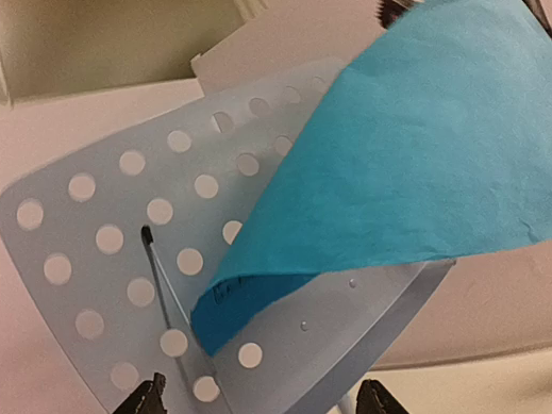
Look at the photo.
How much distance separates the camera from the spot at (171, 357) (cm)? 23.0
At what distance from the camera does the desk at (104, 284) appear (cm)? 22.2
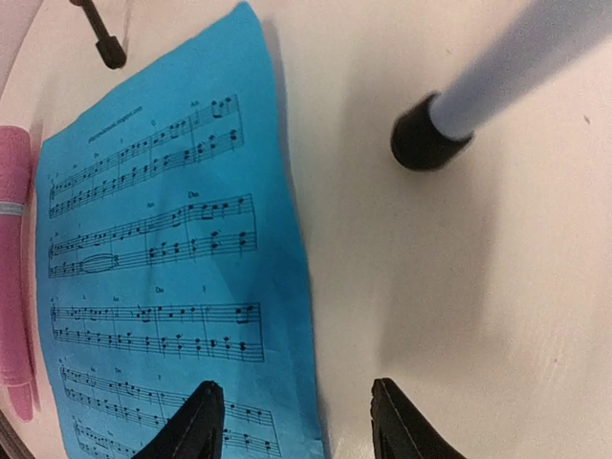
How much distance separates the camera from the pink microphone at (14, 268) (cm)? 18.2
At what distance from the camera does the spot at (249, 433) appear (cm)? 11.6
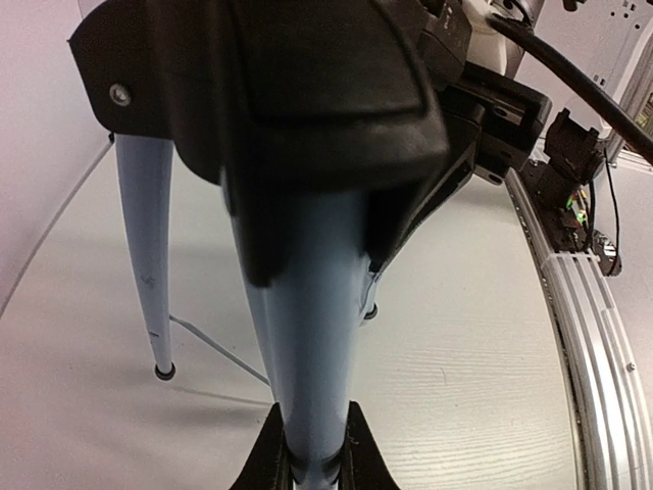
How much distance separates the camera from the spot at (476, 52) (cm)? 11.7
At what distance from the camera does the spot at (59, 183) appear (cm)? 47.6
